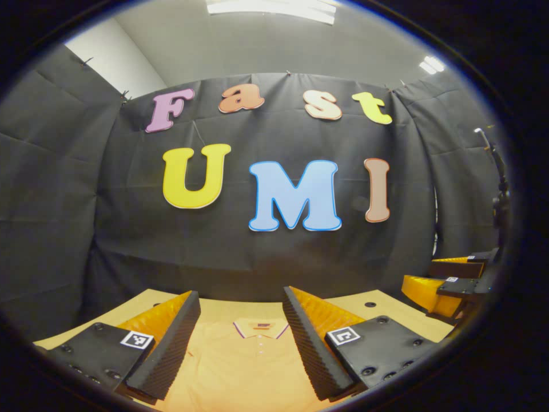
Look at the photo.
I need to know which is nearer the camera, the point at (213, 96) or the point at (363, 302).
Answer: It's the point at (363, 302).
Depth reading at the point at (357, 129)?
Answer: I'd say 0.882 m.
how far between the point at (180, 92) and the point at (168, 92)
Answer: 0.142 m
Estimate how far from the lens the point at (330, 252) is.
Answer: Roughly 0.772 m.
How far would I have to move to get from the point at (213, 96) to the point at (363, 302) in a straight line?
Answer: Straight line: 1.526 m.
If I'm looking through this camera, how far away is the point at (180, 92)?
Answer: Depth: 0.954 m.
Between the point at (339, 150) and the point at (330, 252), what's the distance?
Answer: Roughly 0.556 m in a straight line.
